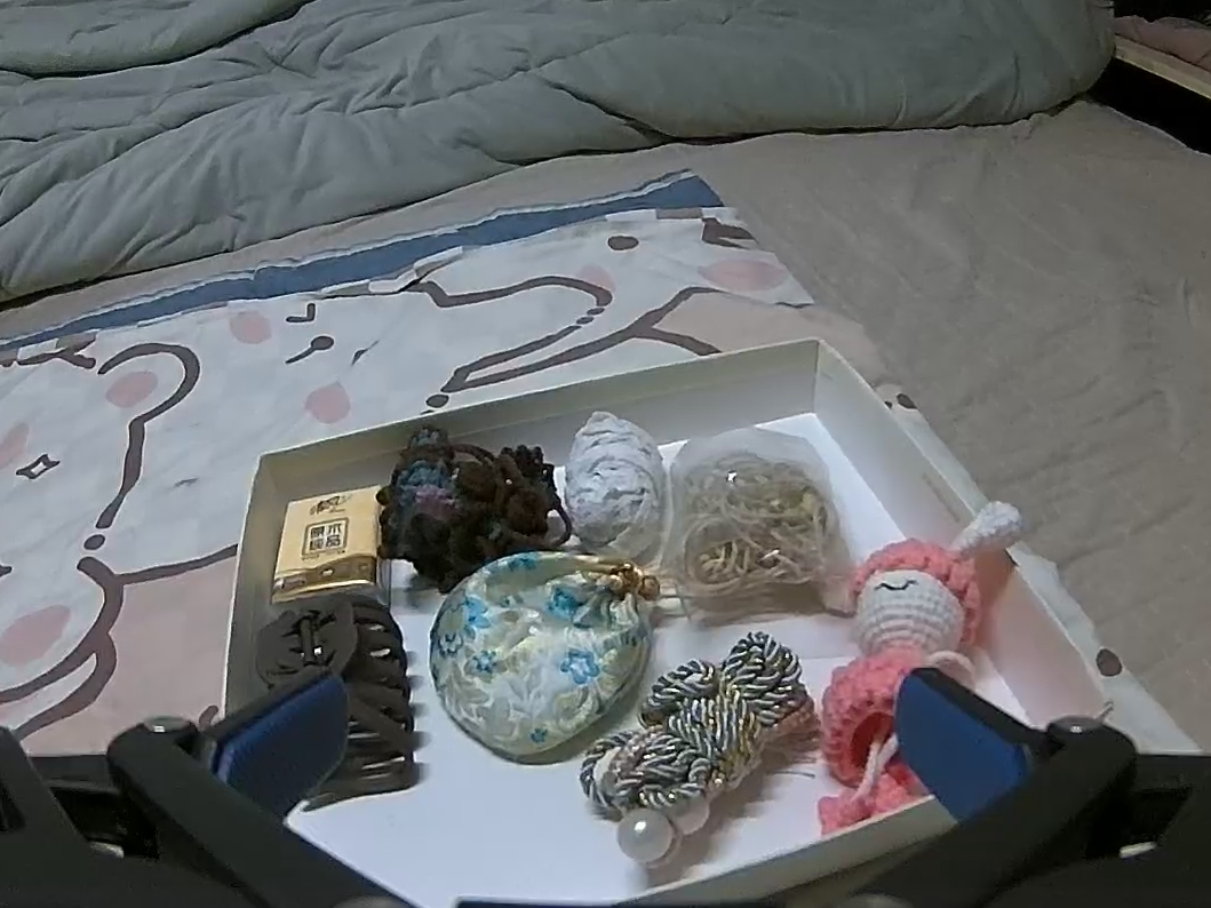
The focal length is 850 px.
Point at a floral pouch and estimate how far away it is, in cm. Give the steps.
Position in the image: (543, 638)
Endpoints: (431, 640), (644, 669)
Apparent size = √((644 − 431)² + (669 − 640)²) = 215 px
Physical size ≈ 8.9 cm
Distance = focal length × physical size / apparent size = 850 × 8.9 / 215 = 35.2 cm
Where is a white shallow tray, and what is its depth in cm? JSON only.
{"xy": [486, 823], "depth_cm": 30.1}
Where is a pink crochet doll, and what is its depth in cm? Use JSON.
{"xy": [911, 591], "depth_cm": 31.1}
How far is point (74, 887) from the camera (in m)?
0.051
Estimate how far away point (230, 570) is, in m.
0.419
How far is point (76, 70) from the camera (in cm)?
83.0
